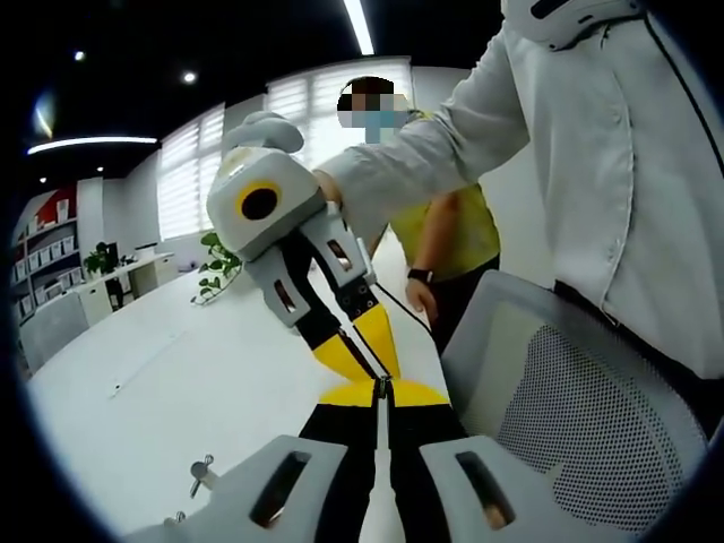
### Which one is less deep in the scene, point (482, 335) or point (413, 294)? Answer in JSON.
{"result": "point (482, 335)"}

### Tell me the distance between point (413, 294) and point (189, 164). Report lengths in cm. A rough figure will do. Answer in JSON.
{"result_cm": 372}

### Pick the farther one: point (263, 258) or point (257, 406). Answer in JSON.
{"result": "point (257, 406)"}

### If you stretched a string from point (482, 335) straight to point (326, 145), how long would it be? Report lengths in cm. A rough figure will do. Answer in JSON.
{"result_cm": 245}

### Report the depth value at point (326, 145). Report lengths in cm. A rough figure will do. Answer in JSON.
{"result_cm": 216}

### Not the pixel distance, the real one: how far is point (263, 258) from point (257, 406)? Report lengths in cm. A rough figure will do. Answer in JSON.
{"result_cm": 23}

